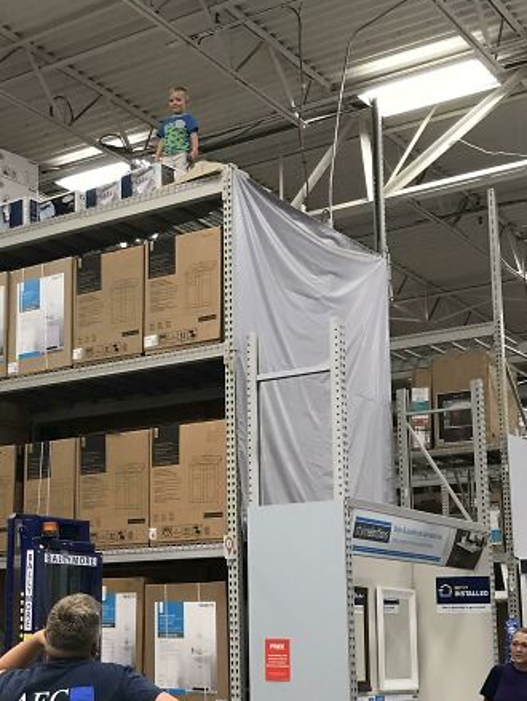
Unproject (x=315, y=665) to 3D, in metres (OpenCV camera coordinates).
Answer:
(0.24, 1.47, 5.54)

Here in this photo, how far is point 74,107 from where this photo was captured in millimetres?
11168

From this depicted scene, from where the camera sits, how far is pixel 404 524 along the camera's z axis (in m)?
7.32

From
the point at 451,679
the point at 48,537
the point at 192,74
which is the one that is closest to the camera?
the point at 48,537

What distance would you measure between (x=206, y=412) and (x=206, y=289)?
1338mm

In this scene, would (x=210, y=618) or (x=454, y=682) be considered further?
(x=454, y=682)

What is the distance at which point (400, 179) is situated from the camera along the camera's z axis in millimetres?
9917

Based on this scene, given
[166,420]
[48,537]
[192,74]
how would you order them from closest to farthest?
[48,537], [166,420], [192,74]

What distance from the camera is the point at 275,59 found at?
33.2 ft

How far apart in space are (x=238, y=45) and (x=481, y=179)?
8.39 feet

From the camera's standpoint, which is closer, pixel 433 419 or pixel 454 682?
pixel 454 682

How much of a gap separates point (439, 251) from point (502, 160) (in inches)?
85.0

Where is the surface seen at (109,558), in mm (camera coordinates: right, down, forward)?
(-801, 1081, 6143)

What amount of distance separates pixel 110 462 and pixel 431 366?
582 cm

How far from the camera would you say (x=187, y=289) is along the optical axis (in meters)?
6.17

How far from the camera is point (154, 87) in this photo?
1086 cm

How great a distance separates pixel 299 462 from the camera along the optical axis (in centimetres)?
645

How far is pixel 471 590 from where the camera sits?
27.3 ft

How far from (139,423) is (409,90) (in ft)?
12.1

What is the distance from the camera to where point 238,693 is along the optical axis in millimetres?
5609

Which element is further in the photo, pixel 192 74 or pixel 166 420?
pixel 192 74

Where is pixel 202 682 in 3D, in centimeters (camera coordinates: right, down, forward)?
(-30, 164, 583)

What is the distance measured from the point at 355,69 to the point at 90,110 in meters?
2.50
